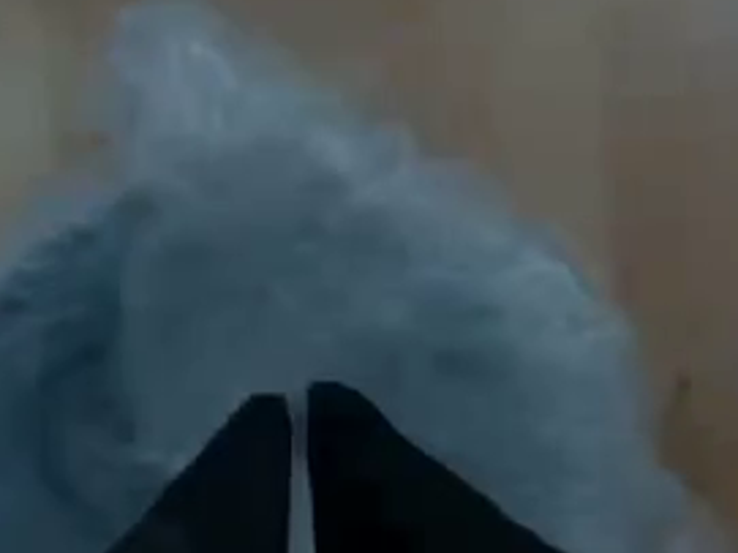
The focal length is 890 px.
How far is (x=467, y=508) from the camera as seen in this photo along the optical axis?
0.08m

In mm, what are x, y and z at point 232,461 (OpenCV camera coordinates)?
(-13, 17, 81)

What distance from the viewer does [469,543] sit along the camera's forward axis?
0.07m

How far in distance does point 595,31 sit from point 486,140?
36mm

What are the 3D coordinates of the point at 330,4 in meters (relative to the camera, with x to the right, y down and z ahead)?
(-0.009, -0.061, 0.201)

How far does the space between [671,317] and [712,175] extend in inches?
1.37

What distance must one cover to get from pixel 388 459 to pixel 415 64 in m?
0.14

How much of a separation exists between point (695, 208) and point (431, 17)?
0.256 feet

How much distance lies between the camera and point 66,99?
7.41 inches

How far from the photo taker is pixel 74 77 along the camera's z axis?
7.41 inches

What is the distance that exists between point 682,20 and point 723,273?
0.06 metres

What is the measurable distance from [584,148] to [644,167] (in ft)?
0.05

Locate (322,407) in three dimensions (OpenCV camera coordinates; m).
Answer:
(-0.006, 0.015, 0.099)

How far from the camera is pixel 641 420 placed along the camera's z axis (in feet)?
0.75

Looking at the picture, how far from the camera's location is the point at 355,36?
0.20 meters

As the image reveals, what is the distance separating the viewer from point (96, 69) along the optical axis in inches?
7.46

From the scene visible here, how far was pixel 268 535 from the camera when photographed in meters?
0.07

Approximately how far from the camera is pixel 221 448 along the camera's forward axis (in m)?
0.09
